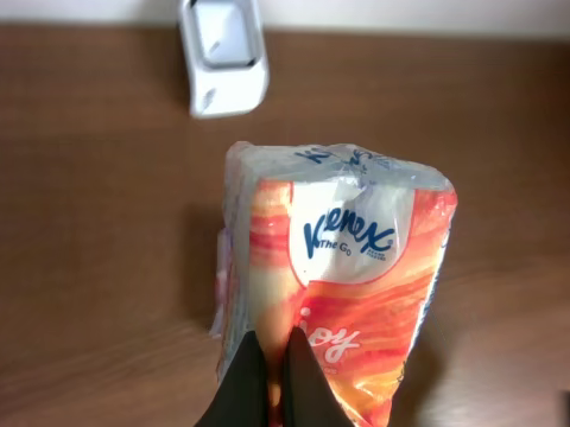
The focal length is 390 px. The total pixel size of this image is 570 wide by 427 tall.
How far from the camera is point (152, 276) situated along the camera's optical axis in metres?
0.409

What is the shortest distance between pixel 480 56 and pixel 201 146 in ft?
1.719

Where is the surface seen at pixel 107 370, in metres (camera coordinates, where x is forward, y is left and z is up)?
(0.372, 0.174, -0.154)

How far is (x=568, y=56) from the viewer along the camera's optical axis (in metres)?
0.756

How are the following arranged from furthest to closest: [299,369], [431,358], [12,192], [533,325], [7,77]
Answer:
[533,325] > [431,358] > [7,77] > [12,192] > [299,369]

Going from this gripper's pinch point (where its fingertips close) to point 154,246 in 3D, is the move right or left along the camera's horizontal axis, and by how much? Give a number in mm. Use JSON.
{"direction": "left", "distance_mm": 140}

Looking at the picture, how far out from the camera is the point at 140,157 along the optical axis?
44.0 cm

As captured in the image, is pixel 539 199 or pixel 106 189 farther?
pixel 539 199

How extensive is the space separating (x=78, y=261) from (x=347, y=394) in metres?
0.366

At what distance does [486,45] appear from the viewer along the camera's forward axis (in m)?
0.685

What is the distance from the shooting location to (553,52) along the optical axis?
2.437ft

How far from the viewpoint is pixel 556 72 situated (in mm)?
729

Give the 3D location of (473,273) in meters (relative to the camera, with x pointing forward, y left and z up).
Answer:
(0.541, -0.263, -0.084)

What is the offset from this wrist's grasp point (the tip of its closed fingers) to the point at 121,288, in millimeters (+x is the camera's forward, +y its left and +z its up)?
(301, 167, -44)

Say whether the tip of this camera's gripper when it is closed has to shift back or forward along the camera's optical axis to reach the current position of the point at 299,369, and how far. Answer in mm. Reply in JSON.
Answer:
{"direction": "back", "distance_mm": 23}

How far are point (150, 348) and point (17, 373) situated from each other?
0.118m

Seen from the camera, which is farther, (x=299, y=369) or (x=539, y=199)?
(x=539, y=199)

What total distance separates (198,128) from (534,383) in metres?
0.559

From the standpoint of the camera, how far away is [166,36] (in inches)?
19.38

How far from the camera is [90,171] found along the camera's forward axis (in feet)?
1.372

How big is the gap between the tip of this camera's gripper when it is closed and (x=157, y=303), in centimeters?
34.1

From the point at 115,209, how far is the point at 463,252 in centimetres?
45.9

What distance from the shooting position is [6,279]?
0.366 metres

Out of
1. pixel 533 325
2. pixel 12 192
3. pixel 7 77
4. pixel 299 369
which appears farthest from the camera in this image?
pixel 533 325

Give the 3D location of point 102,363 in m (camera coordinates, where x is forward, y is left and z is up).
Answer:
(0.372, 0.179, -0.147)

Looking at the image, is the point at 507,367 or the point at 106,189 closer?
the point at 106,189

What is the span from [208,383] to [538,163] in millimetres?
619
